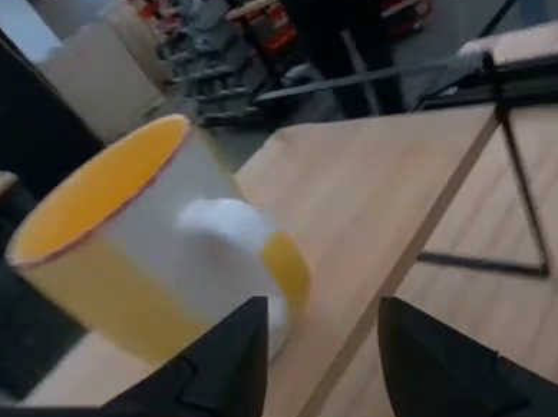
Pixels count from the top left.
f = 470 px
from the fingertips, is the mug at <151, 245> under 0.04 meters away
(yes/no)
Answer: no
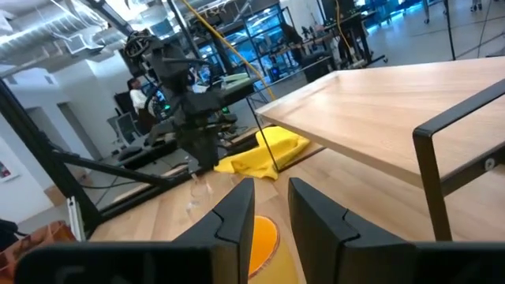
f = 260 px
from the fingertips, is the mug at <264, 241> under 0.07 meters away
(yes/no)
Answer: no
